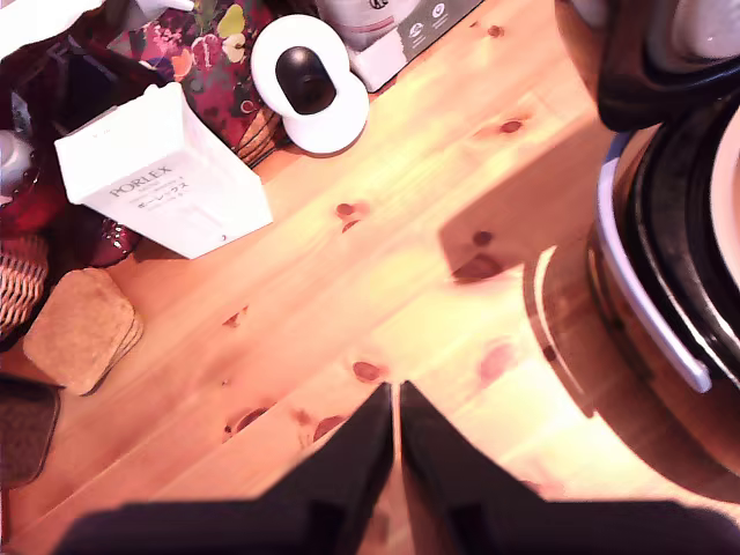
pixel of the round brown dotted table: not in frame
the wooden table at (x=382, y=256) observed depth: 0.419 meters
depth at the point at (x=281, y=161): 0.460 meters
